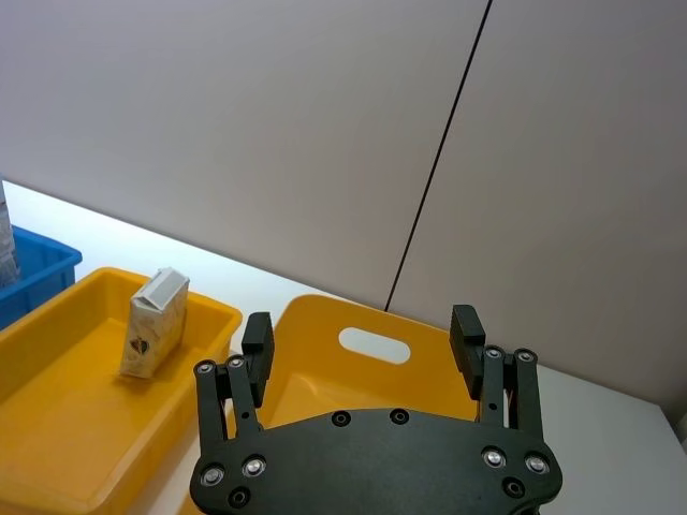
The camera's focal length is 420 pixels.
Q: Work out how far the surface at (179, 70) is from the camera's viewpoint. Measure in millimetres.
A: The depth is 552 millimetres.
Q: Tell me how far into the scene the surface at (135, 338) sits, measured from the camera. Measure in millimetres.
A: Roughly 406 millimetres from the viewpoint.
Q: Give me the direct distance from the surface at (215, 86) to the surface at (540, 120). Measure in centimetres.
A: Approximately 40.6 centimetres.
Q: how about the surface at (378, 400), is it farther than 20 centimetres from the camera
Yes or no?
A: yes
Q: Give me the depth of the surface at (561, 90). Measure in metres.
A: Depth: 0.453 metres.
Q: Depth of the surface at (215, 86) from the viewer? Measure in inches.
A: 21.8 inches.
